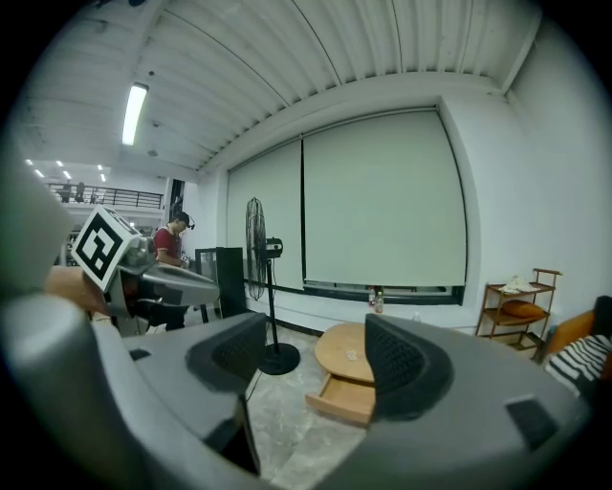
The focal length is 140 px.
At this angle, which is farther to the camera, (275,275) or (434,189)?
(275,275)

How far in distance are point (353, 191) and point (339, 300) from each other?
1286 mm

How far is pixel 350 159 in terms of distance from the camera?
151.1 centimetres

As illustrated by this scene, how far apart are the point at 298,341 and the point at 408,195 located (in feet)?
6.419

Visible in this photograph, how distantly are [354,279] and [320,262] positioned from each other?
0.434 meters

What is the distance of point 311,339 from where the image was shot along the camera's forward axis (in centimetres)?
148.2

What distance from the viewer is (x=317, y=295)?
1.831m

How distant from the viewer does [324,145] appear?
1.653 metres

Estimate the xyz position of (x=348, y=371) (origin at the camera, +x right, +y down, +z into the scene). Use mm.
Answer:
(193, 632, 564)

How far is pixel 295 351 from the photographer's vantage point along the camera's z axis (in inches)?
48.54

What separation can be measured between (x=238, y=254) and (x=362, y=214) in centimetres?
172.6

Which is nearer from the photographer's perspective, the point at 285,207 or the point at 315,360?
the point at 315,360

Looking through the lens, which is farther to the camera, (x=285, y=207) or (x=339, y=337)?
(x=285, y=207)

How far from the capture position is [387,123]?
128.5 cm

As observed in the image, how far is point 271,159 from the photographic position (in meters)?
2.075

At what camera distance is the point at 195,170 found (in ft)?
9.407

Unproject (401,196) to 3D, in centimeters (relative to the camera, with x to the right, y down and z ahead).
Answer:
(93.2, -48.3, 128.8)
